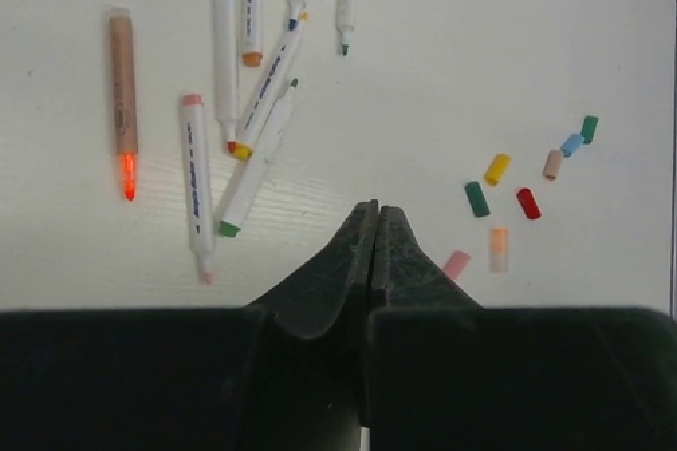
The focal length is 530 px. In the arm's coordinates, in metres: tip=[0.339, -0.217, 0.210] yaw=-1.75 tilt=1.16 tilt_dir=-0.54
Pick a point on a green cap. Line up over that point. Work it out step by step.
Green cap: pixel (228, 230)
Going straight down, the gripper lands at: (177, 227)
Error right in the image: about 0.028 m
Error up in the image: about -0.002 m
Image right, in the arm's axes = (cos(yaw), sin(yaw)) = (cos(-1.75), sin(-1.75)) = (-0.178, -0.984)
Image up, in the arm's axes = (-sin(yaw), cos(yaw)) = (0.984, -0.178)
Move = error right * image right + error up * image up = 0.028 * (-0.178, -0.984) + (-0.002) * (0.984, -0.178) = (-0.007, -0.027) m
New position = tip + move = (0.339, -0.217) + (-0.007, -0.027) = (0.332, -0.244) m
Length of the move = sqrt((-0.007)^2 + (-0.027)^2) = 0.028 m
Lined up to begin with (within 0.02 m)? 0.028 >= 0.02, so no
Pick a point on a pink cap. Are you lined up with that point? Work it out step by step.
Pink cap: pixel (457, 261)
Going straight down, the gripper lands at: (177, 227)
Error right in the image: about 0.223 m
Error up in the image: about -0.028 m
Image right, in the arm's axes = (cos(yaw), sin(yaw)) = (cos(-1.75), sin(-1.75)) = (-0.178, -0.984)
Image up, in the arm's axes = (-sin(yaw), cos(yaw)) = (0.984, -0.178)
Move = error right * image right + error up * image up = 0.223 * (-0.178, -0.984) + (-0.028) * (0.984, -0.178) = (-0.067, -0.214) m
New position = tip + move = (0.339, -0.217) + (-0.067, -0.214) = (0.272, -0.431) m
Length of the move = sqrt((-0.067)^2 + (-0.214)^2) = 0.224 m
Lined up (within 0.02 m)? 0.224 >= 0.02, so no
